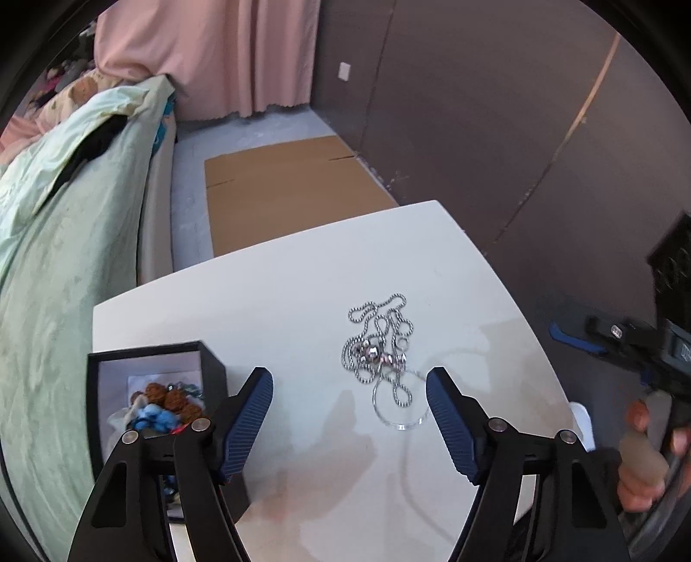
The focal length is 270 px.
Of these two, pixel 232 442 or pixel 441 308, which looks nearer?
pixel 232 442

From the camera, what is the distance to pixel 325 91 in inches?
44.39

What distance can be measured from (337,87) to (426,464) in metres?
1.48

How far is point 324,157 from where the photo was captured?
1.09m

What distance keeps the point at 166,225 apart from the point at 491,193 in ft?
3.00

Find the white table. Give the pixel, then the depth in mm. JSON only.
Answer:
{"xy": [277, 298], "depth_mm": 234}

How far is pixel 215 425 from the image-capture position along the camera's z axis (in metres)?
0.07

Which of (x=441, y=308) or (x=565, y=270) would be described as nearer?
(x=441, y=308)

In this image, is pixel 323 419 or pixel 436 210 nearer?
pixel 323 419

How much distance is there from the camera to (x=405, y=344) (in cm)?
23.0

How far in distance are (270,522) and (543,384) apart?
292 millimetres

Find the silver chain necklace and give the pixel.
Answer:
(382, 363)

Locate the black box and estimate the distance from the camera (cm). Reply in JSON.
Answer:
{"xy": [207, 359], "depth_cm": 15.3}

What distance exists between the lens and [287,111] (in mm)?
1329

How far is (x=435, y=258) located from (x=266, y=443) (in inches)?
9.64

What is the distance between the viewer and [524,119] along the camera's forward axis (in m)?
0.40

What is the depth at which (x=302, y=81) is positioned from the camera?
114.0cm

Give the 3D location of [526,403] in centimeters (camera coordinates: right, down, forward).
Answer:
(18.1, 10.4, 20.9)

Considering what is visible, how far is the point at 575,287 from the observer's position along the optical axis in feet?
1.45

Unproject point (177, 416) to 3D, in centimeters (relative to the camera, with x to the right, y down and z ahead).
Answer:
(-11.8, 8.0, 14.4)
